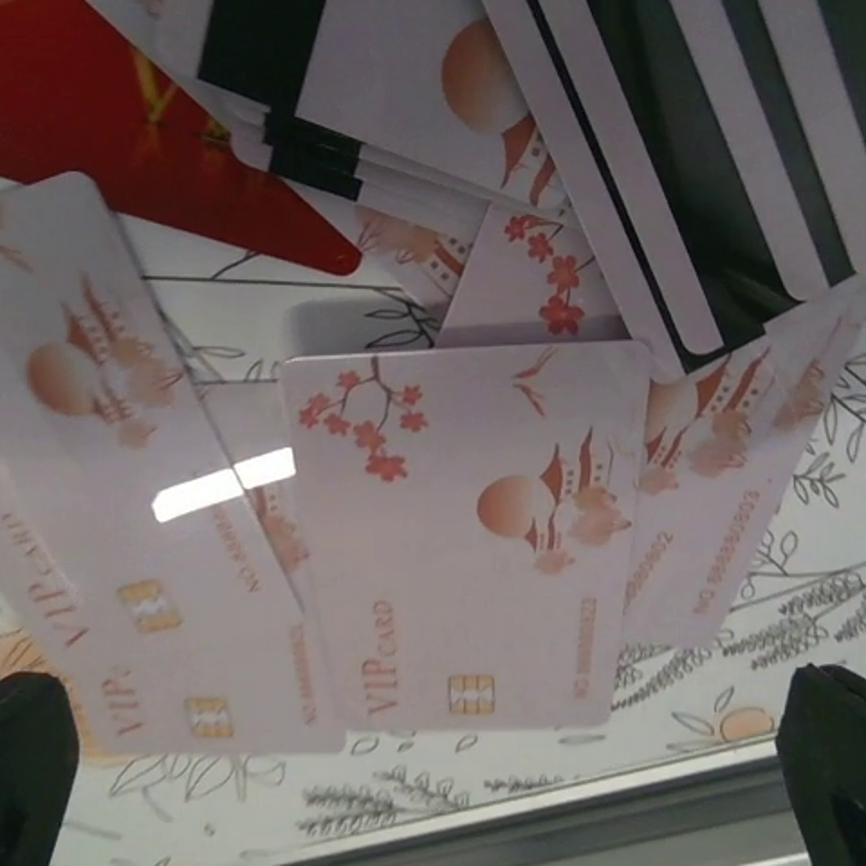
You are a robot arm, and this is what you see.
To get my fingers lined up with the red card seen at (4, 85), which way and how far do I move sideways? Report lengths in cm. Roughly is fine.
About 6 centimetres left.

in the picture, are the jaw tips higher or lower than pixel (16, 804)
The jaw tips are higher in the picture.

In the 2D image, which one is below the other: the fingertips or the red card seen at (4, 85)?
The fingertips appear below the red card seen at (4, 85) in the 2D image.

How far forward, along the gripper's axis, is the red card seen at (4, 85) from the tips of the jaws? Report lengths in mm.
41 millimetres.

